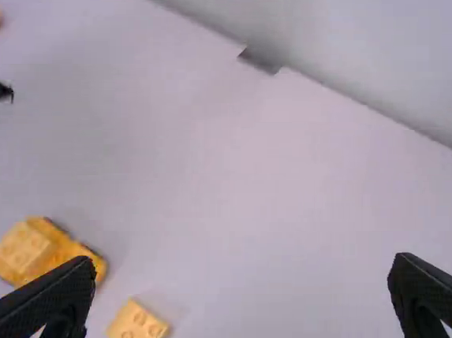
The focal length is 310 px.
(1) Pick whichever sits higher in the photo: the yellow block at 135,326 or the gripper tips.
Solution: The gripper tips.
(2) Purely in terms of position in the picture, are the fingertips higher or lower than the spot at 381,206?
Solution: Lower.
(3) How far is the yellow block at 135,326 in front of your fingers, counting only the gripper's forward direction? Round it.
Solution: 4 in.
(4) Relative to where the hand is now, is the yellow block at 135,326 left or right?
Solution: Left.
